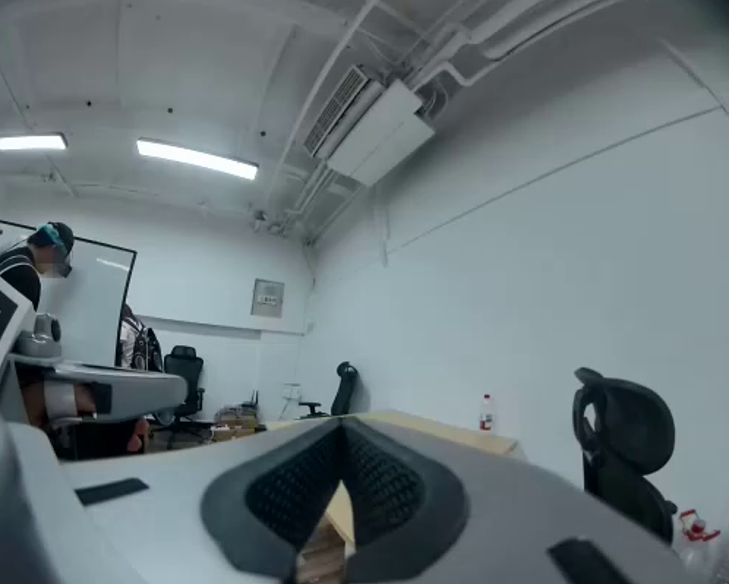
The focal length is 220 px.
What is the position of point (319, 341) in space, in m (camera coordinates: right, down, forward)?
(-0.635, 0.712, 3.048)

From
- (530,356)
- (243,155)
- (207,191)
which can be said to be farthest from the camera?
(207,191)

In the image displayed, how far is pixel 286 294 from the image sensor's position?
3.36 meters

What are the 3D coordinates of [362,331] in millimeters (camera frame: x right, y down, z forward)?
(-20, 412, 2269)

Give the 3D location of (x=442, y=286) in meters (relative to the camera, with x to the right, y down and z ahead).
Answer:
(0.569, -0.046, 1.572)

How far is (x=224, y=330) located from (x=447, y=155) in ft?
11.07

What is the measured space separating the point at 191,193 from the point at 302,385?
3.40m

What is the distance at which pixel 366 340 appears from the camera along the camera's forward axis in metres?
2.18

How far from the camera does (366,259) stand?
8.031ft

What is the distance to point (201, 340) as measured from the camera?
8.341 ft

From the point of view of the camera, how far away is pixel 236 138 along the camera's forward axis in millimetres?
2032

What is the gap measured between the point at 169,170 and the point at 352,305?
3.05 meters

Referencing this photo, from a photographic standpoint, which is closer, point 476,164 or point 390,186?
point 476,164

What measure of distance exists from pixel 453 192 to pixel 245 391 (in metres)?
3.46

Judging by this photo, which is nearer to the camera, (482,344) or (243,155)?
(482,344)

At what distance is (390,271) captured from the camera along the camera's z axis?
2.09 meters

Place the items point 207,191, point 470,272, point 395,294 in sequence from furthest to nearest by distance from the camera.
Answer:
point 207,191 > point 395,294 > point 470,272

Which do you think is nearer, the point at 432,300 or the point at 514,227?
the point at 514,227

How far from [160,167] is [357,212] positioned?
275.9cm

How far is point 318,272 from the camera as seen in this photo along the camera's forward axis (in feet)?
11.67

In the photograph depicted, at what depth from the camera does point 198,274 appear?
2.65m

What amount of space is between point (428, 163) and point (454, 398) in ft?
6.51

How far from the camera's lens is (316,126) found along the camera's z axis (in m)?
1.68
